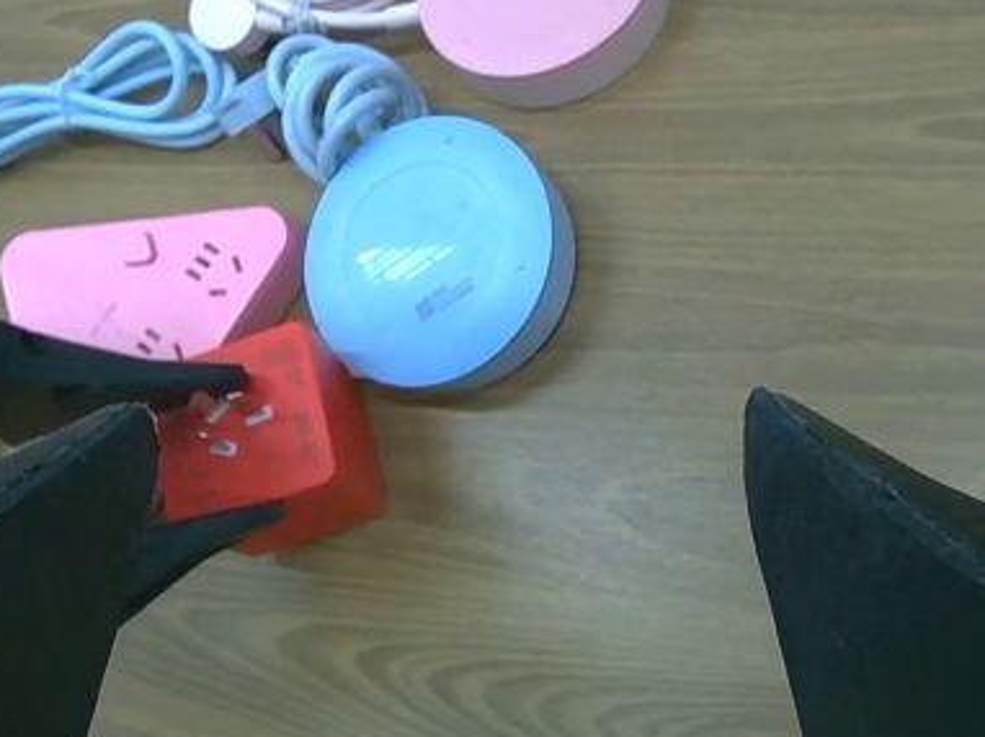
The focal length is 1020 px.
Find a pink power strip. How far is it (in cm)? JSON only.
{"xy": [163, 287], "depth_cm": 41.2}
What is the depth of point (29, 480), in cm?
11.0
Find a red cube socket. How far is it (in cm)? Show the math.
Position in the image: (290, 441)
Opposite edges: (227, 343), (294, 543)
Apparent size = √((294 − 227)² + (543 − 343)²) = 211 px
Actual size ≈ 7.6 cm
Depth = focal length × actual size ÷ apparent size = 1020 × 7.6 ÷ 211 = 36.7 cm
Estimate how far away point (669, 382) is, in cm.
35.3
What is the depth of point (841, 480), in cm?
10.9
